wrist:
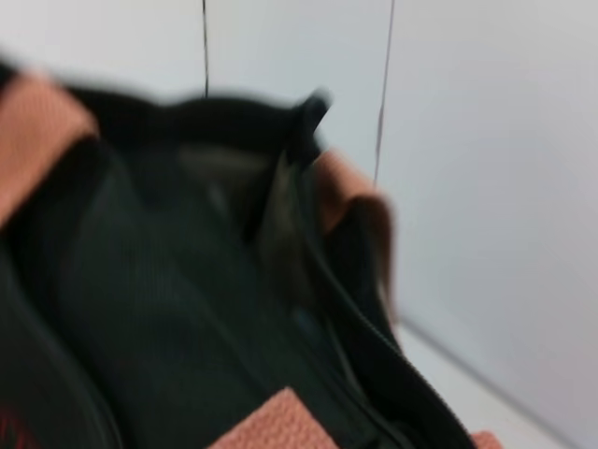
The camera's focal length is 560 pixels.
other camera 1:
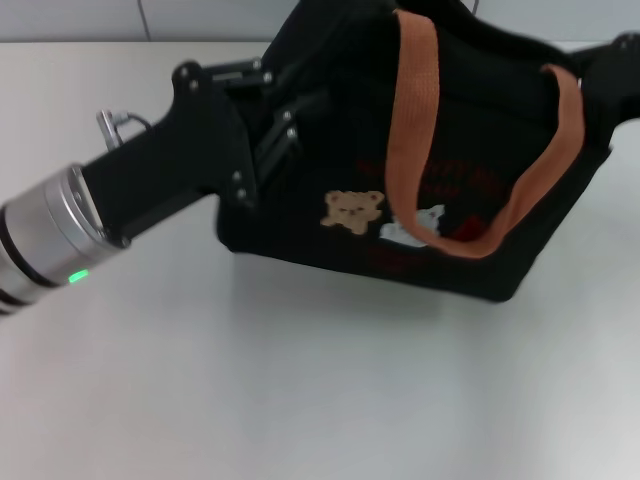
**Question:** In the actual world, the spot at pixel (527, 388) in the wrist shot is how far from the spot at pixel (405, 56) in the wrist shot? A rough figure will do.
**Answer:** 32 cm

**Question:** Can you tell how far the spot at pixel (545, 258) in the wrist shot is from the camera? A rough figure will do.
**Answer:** 46 cm

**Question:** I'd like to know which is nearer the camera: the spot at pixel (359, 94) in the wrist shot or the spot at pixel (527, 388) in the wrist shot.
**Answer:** the spot at pixel (527, 388) in the wrist shot

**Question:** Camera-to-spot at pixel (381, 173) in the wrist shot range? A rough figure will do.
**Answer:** 60 cm

